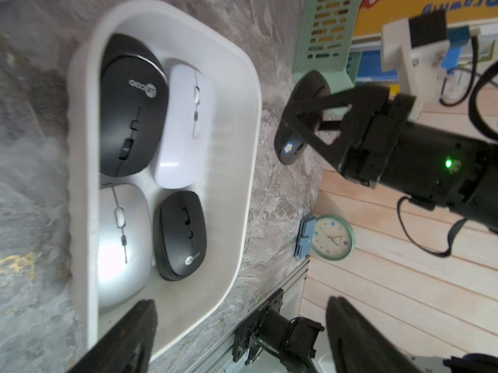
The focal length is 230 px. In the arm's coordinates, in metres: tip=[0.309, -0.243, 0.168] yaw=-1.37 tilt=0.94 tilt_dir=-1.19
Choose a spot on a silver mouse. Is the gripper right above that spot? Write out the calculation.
Silver mouse: at (125, 222)
Going straight down, the gripper lands at: (97, 213)
Error right in the image ≈ 0.018 m
Error up in the image ≈ -0.013 m
Image right, in the arm's axes = (cos(yaw), sin(yaw)) = (cos(-1.37), sin(-1.37)) = (0.199, -0.980)
Image up, in the arm's axes = (-sin(yaw), cos(yaw)) = (0.980, 0.199)
Move = error right × image right + error up × image up = 0.018 × (0.199, -0.980) + (-0.013) × (0.980, 0.199) = (-0.009, -0.020) m
New position = tip + move = (0.309, -0.243) + (-0.009, -0.020) = (0.300, -0.263) m
Distance to move = √((-0.009)² + (-0.020)²) = 0.022 m
Lined up (within 0.02 m)? 0.022 ≥ 0.02, so no
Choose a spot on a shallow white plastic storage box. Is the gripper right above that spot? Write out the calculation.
Shallow white plastic storage box: at (180, 40)
Going straight down, the gripper lands at: (97, 213)
Error right in the image ≈ 0.072 m
Error up in the image ≈ 0.117 m
Image right, in the arm's axes = (cos(yaw), sin(yaw)) = (cos(-1.37), sin(-1.37)) = (0.199, -0.980)
Image up, in the arm's axes = (-sin(yaw), cos(yaw)) = (0.980, 0.199)
Move = error right × image right + error up × image up = 0.072 × (0.199, -0.980) + 0.117 × (0.980, 0.199) = (0.129, -0.047) m
New position = tip + move = (0.309, -0.243) + (0.129, -0.047) = (0.438, -0.290) m
Distance to move = √(0.129² + (-0.047)²) = 0.137 m
Lined up (within 0.02 m)? 0.137 ≥ 0.02, so no
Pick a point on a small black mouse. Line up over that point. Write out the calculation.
Small black mouse: at (180, 224)
Going straight down, the gripper lands at: (97, 213)
Error right in the image ≈ 0.070 m
Error up in the image ≈ -0.039 m
Image right, in the arm's axes = (cos(yaw), sin(yaw)) = (cos(-1.37), sin(-1.37)) = (0.199, -0.980)
Image up, in the arm's axes = (-sin(yaw), cos(yaw)) = (0.980, 0.199)
Move = error right × image right + error up × image up = 0.070 × (0.199, -0.980) + (-0.039) × (0.980, 0.199) = (-0.024, -0.076) m
New position = tip + move = (0.309, -0.243) + (-0.024, -0.076) = (0.285, -0.319) m
Distance to move = √((-0.024)² + (-0.076)²) = 0.080 m
Lined up already (within 0.02 m)? 0.080 ≥ 0.02, so no
